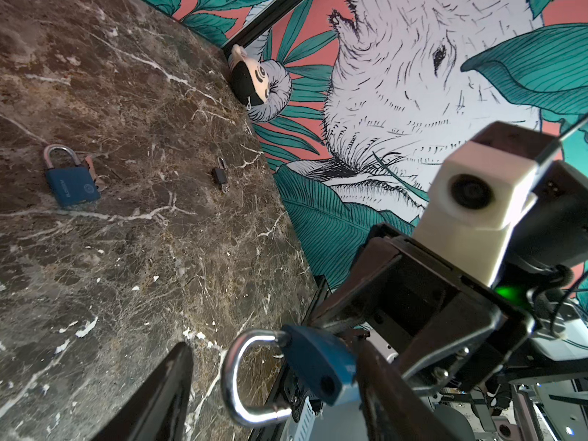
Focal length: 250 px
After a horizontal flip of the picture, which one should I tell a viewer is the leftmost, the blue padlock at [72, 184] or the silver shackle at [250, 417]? The silver shackle
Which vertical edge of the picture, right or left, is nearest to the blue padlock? Left
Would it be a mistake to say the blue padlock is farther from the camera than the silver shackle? No
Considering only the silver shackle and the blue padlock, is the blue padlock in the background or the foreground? The background
